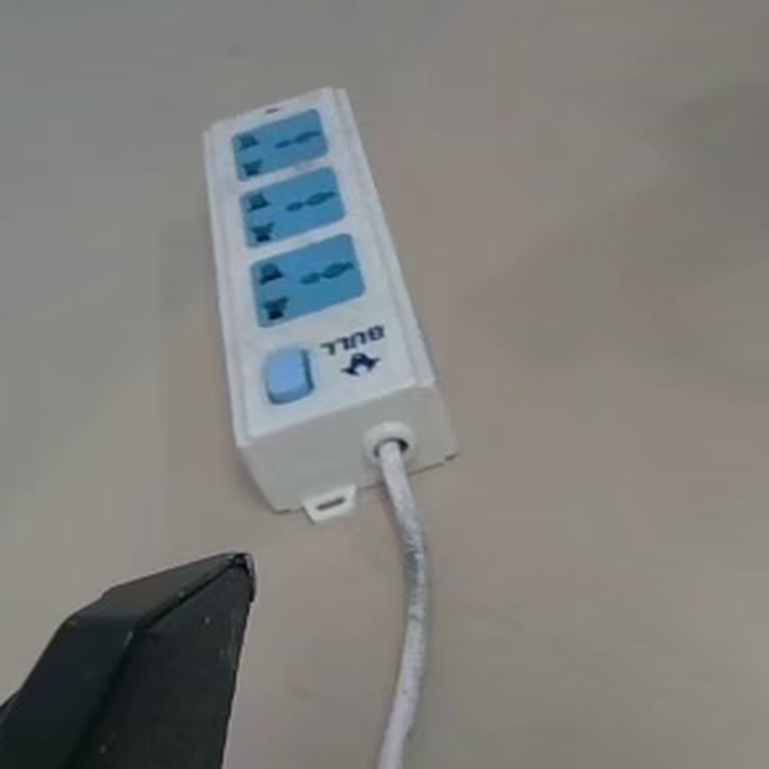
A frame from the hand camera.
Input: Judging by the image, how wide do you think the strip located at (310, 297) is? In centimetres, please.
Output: Around 5.3 centimetres across.
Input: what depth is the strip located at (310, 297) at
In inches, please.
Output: About 11.4 inches from the camera.
